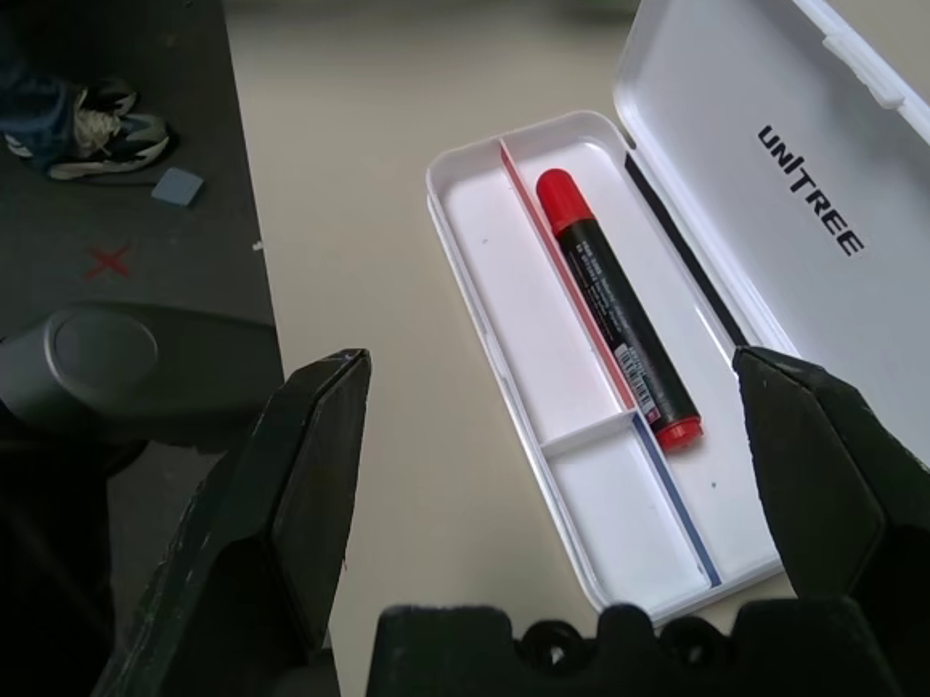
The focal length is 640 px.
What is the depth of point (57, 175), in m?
1.283
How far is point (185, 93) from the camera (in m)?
1.405
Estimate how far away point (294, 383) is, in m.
0.102
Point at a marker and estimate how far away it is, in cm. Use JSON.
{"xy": [665, 403], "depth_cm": 20.8}
